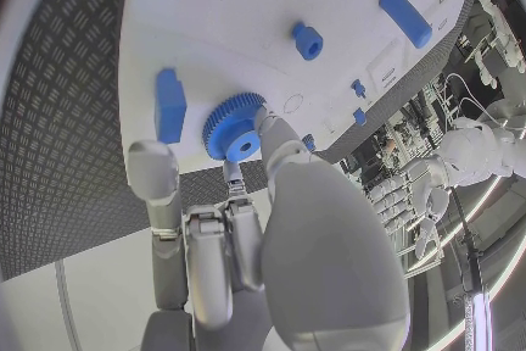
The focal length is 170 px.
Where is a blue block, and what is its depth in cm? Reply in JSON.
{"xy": [172, 102], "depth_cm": 5.7}
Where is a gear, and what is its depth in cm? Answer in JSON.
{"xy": [235, 128], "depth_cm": 11.7}
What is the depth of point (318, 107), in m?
0.196
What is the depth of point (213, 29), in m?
0.057
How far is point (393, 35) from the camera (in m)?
0.127
